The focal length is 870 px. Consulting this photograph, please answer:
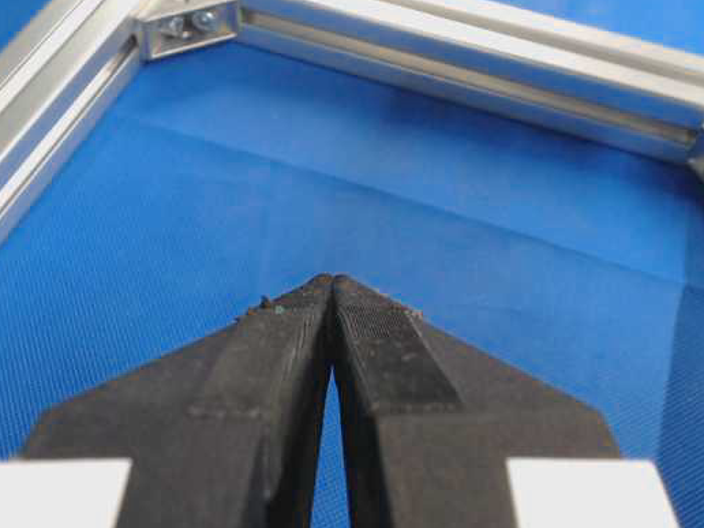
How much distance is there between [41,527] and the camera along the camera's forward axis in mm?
64

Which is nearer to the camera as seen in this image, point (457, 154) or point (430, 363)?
point (430, 363)

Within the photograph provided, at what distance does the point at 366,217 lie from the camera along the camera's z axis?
30.0 cm

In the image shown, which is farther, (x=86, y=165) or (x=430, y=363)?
(x=86, y=165)

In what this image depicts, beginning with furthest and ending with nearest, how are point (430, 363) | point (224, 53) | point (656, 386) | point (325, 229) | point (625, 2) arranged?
point (625, 2)
point (224, 53)
point (325, 229)
point (656, 386)
point (430, 363)

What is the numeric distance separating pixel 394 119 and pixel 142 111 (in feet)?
0.32

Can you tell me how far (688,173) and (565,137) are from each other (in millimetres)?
46

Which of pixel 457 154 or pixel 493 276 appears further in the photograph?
pixel 457 154

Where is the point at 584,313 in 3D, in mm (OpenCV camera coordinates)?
(74, 16, 281)

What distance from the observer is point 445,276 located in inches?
11.27

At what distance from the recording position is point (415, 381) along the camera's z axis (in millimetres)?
91

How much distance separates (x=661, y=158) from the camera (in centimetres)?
32.7

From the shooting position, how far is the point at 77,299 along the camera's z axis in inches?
10.60

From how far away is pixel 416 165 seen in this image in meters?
0.32

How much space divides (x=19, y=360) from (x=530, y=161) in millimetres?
190

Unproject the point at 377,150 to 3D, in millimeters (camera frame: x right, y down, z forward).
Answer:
(9, -42, 321)

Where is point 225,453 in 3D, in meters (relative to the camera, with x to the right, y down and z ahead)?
(-0.010, 0.016, 0.072)

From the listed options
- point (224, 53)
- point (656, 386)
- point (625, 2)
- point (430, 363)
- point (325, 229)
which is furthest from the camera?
point (625, 2)

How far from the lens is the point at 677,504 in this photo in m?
0.24

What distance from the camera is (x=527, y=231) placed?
0.989ft

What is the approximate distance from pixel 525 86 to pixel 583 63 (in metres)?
0.02

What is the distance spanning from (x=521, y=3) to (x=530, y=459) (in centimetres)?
35.0

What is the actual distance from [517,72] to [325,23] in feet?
0.25
